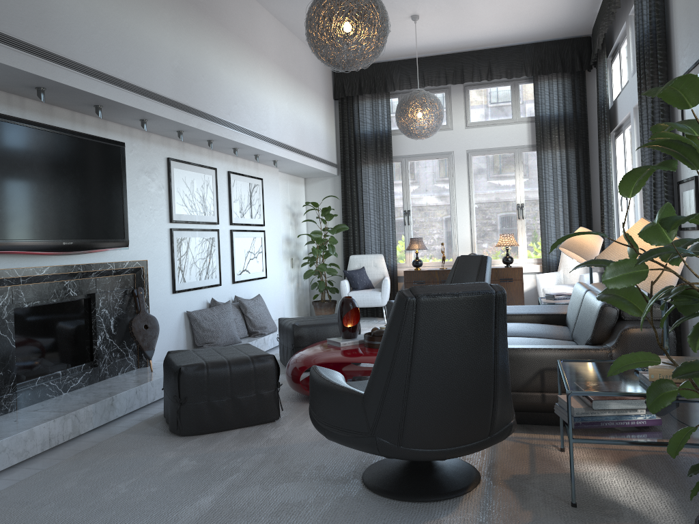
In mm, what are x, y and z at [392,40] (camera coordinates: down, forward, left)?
(-2291, 7025, -503)

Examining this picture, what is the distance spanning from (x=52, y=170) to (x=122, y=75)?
2.38 ft

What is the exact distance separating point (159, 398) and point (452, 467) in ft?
7.28

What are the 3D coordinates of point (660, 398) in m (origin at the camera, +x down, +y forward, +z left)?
(0.41, 1.56, -0.80)

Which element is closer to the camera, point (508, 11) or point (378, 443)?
point (378, 443)

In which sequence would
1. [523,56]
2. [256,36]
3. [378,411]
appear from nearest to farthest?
[378,411]
[256,36]
[523,56]

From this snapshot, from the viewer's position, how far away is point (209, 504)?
2.30 meters

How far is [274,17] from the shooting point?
615cm

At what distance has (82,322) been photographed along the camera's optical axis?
151 inches

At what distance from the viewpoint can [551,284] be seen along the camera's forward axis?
6.88 metres

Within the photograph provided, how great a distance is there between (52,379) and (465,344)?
2665mm

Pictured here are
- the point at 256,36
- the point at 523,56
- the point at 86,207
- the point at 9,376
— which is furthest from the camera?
the point at 523,56

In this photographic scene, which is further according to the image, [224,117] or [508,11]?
[508,11]

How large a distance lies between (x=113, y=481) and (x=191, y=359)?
0.84m

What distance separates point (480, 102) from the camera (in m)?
7.62

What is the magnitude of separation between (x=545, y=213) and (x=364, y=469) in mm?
5409

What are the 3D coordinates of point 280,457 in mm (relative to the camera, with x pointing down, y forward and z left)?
(1006, 2769, 317)

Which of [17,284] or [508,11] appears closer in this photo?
[17,284]

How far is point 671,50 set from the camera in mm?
4082

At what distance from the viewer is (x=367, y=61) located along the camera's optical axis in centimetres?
367

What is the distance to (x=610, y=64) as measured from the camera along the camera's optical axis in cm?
684

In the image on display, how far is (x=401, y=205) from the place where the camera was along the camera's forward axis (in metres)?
7.90

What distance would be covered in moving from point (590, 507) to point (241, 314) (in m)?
3.91
